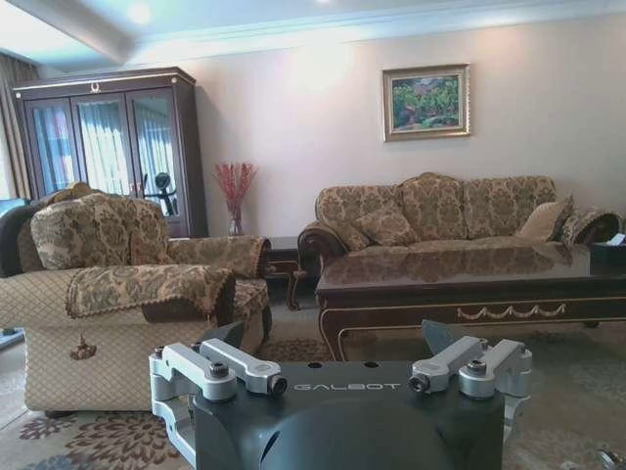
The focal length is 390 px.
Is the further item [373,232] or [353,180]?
[353,180]

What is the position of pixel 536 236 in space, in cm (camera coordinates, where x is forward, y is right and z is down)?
(294.3, 170.2, -3.0)

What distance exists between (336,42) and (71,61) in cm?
247.8

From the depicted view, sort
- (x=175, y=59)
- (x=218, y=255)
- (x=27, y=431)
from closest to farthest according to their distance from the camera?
1. (x=27, y=431)
2. (x=218, y=255)
3. (x=175, y=59)

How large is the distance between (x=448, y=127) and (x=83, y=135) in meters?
3.339

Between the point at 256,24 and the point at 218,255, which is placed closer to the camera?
the point at 218,255

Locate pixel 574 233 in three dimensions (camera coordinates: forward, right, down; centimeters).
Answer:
(270.5, 183.6, -4.8)

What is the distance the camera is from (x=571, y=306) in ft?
5.416

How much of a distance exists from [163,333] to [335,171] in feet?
8.143

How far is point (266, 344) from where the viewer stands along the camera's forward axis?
2426 millimetres

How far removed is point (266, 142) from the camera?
3.704 m

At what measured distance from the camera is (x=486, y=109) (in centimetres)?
351.2

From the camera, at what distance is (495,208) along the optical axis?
3.278 meters

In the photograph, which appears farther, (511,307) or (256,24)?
(256,24)

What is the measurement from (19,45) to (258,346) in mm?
3252

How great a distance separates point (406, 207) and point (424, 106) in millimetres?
974

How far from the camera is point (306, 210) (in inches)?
148.17

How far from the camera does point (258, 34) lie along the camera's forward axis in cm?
357.8

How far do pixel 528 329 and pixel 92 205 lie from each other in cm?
257.8

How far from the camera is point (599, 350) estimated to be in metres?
2.039

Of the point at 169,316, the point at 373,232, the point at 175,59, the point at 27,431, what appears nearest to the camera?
the point at 169,316

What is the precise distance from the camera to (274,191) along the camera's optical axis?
3.761m

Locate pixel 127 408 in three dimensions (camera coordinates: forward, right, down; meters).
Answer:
(1.641, -0.800, 0.721)
